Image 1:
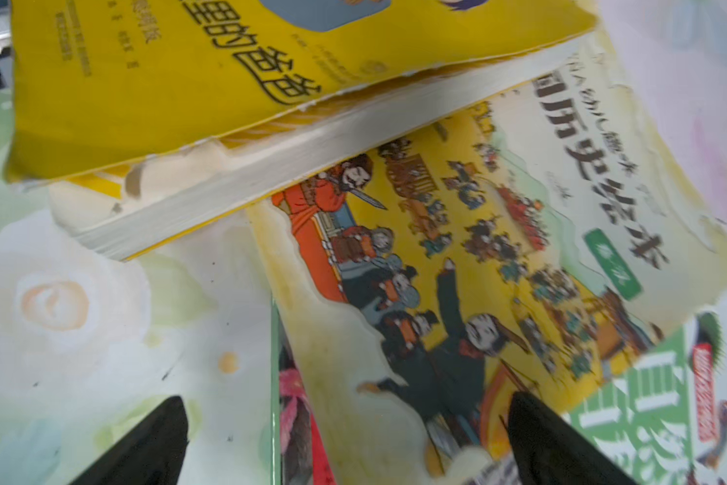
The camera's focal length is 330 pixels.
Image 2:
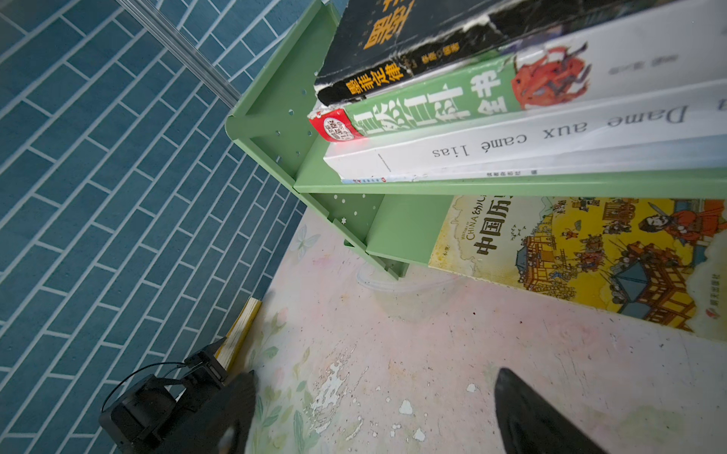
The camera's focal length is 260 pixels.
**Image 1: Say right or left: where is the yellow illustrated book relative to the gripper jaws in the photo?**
left

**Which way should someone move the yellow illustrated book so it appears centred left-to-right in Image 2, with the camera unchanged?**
left

